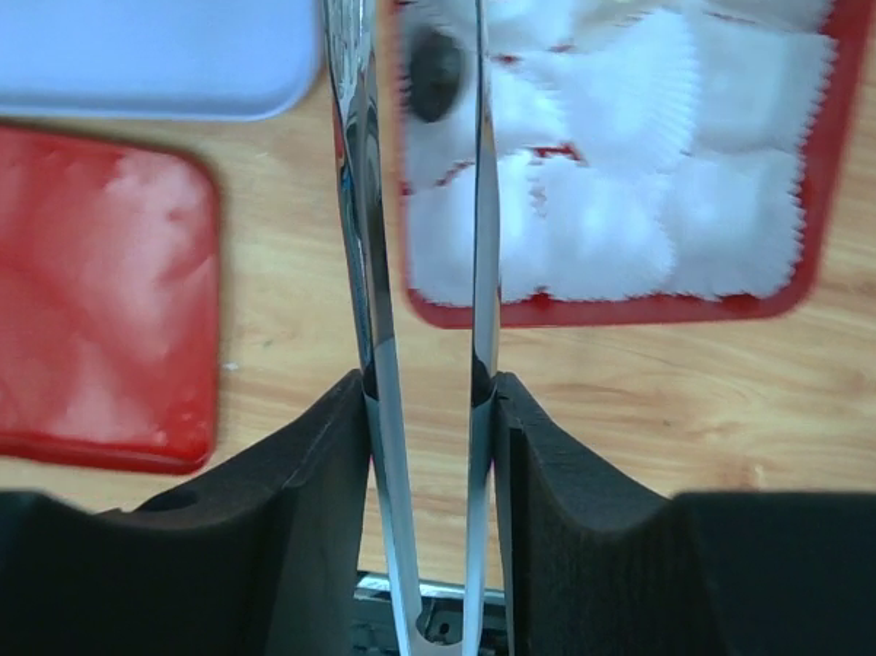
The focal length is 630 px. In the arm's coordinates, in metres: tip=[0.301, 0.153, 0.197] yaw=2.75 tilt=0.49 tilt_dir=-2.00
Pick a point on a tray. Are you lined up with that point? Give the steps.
Tray: at (147, 37)
Where the gripper would land: (438, 224)
Error right in the picture ≈ -0.129 m
Error up in the picture ≈ 0.081 m
Picture right, in the arm's axes = (cos(yaw), sin(yaw)) = (cos(2.75), sin(2.75)) = (-0.924, 0.382)
Picture up, in the arm's axes = (-sin(yaw), cos(yaw)) = (-0.382, -0.924)
Move = error right × picture right + error up × picture up = -0.129 × (-0.924, 0.382) + 0.081 × (-0.382, -0.924) = (0.088, -0.124) m
Goal = tip + move = (0.301, 0.153) + (0.088, -0.124) = (0.389, 0.029) m
Distance to move = √(0.088² + (-0.124)²) = 0.152 m
Lined up (within 0.02 m)? 0.152 ≥ 0.02, so no
